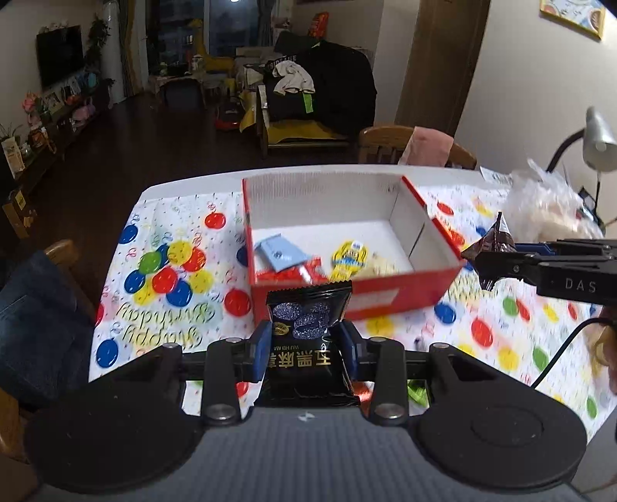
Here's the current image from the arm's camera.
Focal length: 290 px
The distance from the camera to the balloon tablecloth located at (162, 278) is 0.41 meters.
In this image, the depth of the light-blue packet located at (280, 253) is roughly 0.44 meters.
In this image, the depth of the yellow packet located at (349, 257) is roughly 0.47 meters.
The actual distance between the black snack packet located at (307, 340) and the light-blue packet located at (280, 253) is close to 0.30 meters.
The distance from the camera to point (275, 277) is 0.41 meters.
Of point (454, 102) and the black snack packet located at (307, 340), the one with the larger depth is point (454, 102).
